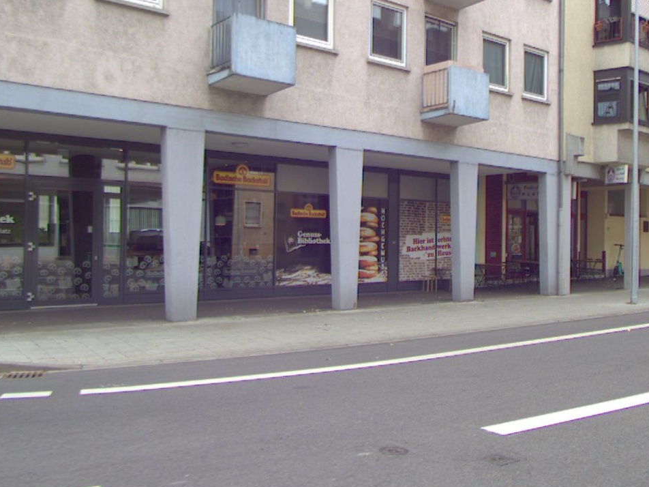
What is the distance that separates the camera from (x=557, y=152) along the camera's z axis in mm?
18995

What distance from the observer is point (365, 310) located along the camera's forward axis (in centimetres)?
1380

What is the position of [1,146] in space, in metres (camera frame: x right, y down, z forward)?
(-7.48, -2.17, 15.76)

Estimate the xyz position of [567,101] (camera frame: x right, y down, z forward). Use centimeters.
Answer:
(711, -399, 1930)

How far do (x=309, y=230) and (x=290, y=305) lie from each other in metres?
3.88

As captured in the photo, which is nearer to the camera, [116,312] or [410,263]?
[116,312]

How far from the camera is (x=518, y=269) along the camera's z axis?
2286 centimetres

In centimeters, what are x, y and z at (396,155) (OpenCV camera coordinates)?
(189, -221, 1751)

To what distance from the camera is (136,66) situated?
11.7 metres

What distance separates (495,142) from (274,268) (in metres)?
6.58

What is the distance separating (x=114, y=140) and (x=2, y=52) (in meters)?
4.12

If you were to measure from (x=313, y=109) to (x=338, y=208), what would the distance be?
208 centimetres

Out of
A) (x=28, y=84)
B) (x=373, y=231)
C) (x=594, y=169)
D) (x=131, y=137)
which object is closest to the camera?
(x=28, y=84)

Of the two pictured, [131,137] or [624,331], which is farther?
[131,137]

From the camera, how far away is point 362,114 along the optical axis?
14.8 metres

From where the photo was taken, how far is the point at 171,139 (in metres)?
12.1

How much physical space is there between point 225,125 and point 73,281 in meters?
6.52

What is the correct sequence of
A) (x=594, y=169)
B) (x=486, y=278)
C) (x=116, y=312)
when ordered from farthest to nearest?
(x=486, y=278) > (x=594, y=169) > (x=116, y=312)

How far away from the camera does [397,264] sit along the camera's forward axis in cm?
1959

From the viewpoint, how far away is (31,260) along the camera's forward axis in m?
13.5

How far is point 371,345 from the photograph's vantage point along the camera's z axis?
995 cm

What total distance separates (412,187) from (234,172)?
5845mm

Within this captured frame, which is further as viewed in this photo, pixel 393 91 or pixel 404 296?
pixel 404 296
